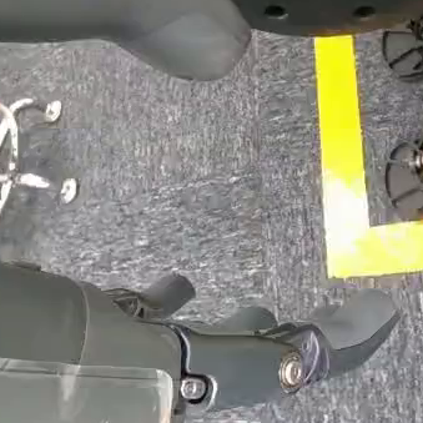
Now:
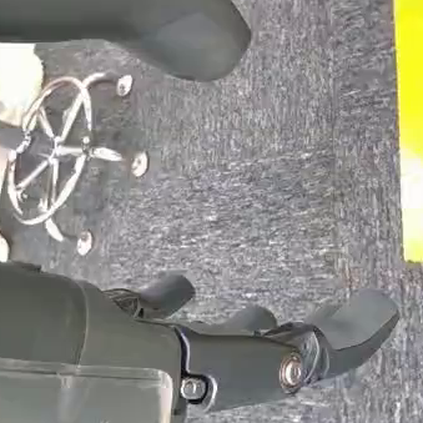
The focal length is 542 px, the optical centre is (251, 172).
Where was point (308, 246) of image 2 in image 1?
[238, 267]
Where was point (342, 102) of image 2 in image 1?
[267, 128]
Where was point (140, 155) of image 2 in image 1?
[69, 181]
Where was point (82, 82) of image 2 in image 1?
[9, 109]
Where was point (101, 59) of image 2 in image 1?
[29, 84]
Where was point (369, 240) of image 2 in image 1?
[295, 259]
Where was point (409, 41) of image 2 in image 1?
[329, 70]
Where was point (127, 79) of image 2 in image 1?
[57, 104]
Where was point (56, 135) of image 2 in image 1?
out of view
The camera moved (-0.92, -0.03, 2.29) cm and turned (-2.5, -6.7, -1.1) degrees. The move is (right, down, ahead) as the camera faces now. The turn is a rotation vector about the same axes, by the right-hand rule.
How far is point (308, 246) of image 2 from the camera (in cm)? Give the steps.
Same point in image 1: (238, 267)
Lens distortion: small
With the camera's turn undone = (238, 267) rotated by (2.5, 6.7, 1.1) degrees = (300, 243)
Disparity in x = 300 - 308 = -8 px, too small to triangulate
Estimated depth: about 74.5 cm
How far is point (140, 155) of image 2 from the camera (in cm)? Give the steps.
Same point in image 1: (69, 181)
Lens distortion: small
With the camera's turn undone = (69, 181) rotated by (2.5, 6.7, 1.1) degrees = (137, 155)
Disparity in x = 137 - 140 = -3 px, too small to triangulate
Estimated depth: about 102.4 cm
